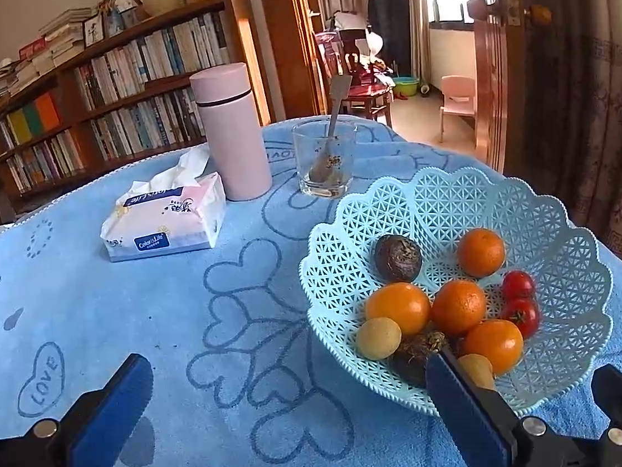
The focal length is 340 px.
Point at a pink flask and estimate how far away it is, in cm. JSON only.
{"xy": [223, 92], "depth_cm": 32.1}
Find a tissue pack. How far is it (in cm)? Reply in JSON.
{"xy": [182, 218], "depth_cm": 31.9}
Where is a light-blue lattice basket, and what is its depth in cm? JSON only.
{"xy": [436, 208], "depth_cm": 27.8}
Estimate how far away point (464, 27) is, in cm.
247.1
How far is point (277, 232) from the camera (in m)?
0.338
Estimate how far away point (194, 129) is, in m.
1.251
